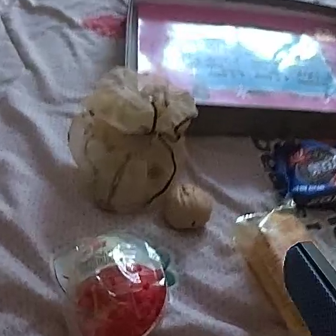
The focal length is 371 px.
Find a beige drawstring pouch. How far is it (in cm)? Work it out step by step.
Pixel: (130, 139)
Opposite edges: (104, 209), (147, 80)
Apparent size = sqrt((147 - 104)^2 + (209 - 80)^2) = 136 px
True size: about 9.9 cm
Distance = focal length * true size / apparent size = 371 * 9.9 / 136 = 27.0 cm
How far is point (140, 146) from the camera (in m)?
0.250
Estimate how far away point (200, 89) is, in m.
0.351
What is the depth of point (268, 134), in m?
0.315
